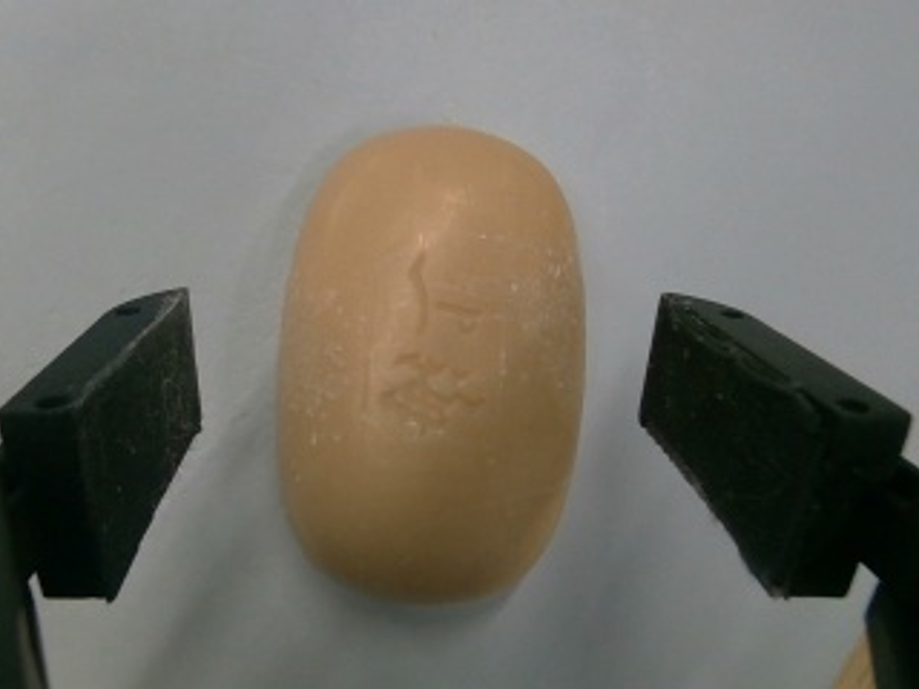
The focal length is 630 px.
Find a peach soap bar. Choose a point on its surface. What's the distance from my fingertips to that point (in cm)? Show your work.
Where the fingertips would meet: pixel (409, 317), depth ≈ 10.8 cm
Peach soap bar: pixel (432, 357), depth ≈ 11.1 cm
Forward = object depth − fingertip depth = 11.1 − 10.8 = 0.3 cm
Right of the fingertips ≈ 0.4 cm
Down from the fingertips ≈ 0.7 cm
Straight-line distance = √(forward² + right² + down²) = √(0.3² + 0.4² + 0.7²) = 0.9 cm
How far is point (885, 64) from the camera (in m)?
0.149
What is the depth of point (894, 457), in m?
0.069
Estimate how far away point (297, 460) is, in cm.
11.5
